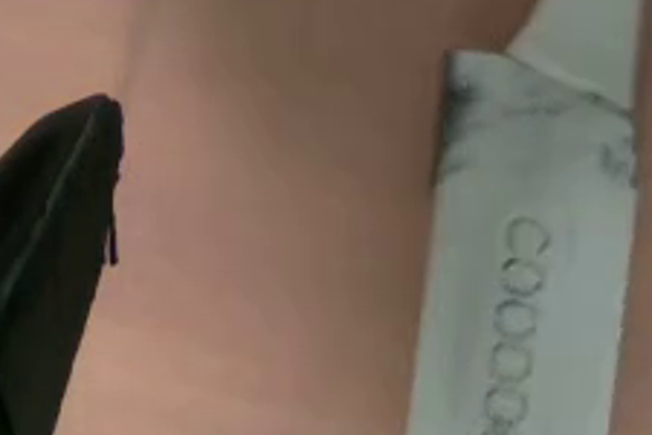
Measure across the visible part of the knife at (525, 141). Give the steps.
True span ~ 4.5 cm
Edges: (442, 132), (635, 153)
Span in the image = sqrt((635 - 442)**2 + (153 - 132)**2) = 194 px
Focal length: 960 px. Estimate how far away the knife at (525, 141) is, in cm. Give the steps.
Depth = focal length * true span / span in the image = 960 * 4.5 / 194 = 22.3 cm
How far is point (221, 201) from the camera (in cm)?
23.0
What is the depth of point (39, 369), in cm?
9.4
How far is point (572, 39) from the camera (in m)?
0.222
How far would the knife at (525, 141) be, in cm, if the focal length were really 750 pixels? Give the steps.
Depth = focal length * true span / span in the image = 750 * 4.5 / 194 = 17.4 cm
